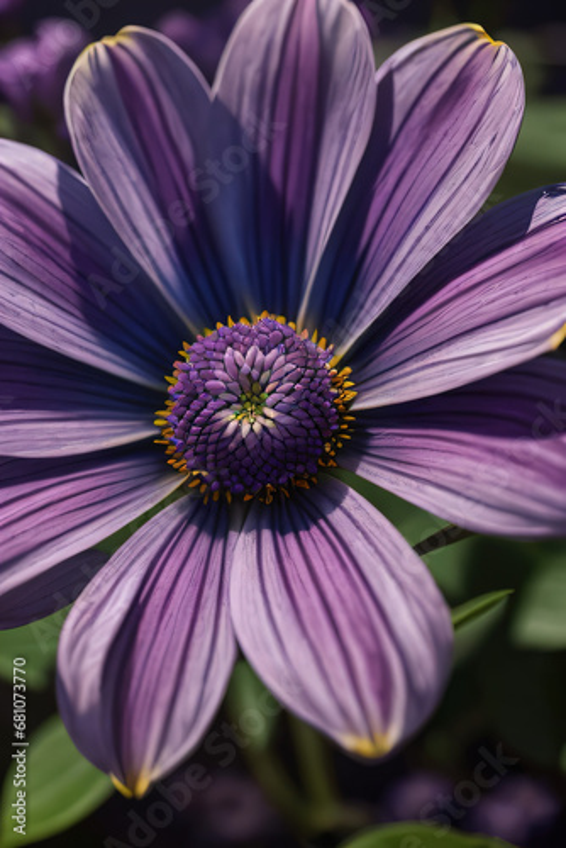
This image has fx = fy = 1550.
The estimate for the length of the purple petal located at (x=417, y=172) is 2.6 cm.
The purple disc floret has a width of 1.5 cm.
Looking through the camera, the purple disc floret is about 12.9 cm away.
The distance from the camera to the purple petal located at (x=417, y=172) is 12.0 cm.
